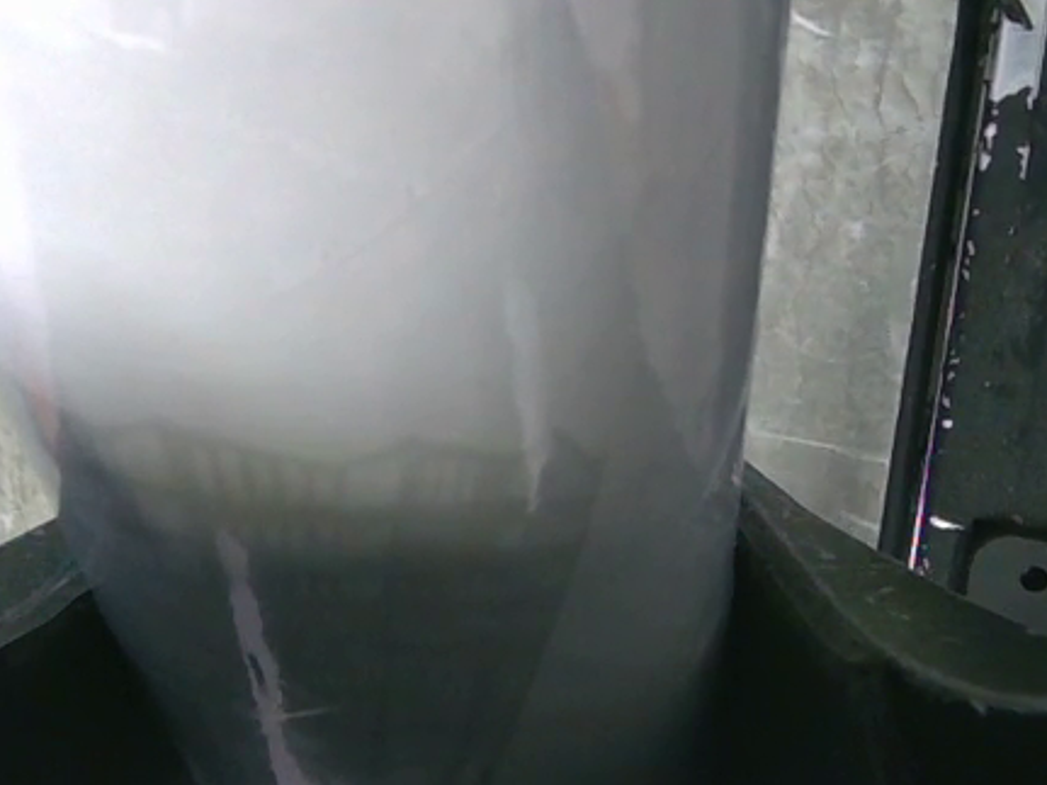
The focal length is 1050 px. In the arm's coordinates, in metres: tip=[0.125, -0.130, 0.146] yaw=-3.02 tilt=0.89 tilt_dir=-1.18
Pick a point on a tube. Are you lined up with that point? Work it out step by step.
Tube: pixel (307, 13)
Where the gripper would land if it went straight down: (652, 370)
Offset right in the picture ≈ 0.024 m (as if seen from straight overhead; perspective puts the point's pixel left of the landing spot)
Offset up in the picture ≈ 0.037 m
Picture right, in the arm's axes = (cos(yaw), sin(yaw)) = (cos(-3.02), sin(-3.02)) = (-0.993, -0.121)
Picture up, in the arm's axes = (-sin(yaw), cos(yaw)) = (0.121, -0.993)
Move = offset right × picture right + offset up × picture up = 0.024 × (-0.993, -0.121) + 0.037 × (0.121, -0.993) = (-0.019, -0.040) m
Goal = tip + move = (0.125, -0.130) + (-0.019, -0.040) = (0.106, -0.170) m
Distance to move = √((-0.019)² + (-0.040)²) = 0.044 m
Lined up (within 0.02 m)? 0.044 ≥ 0.02, so no
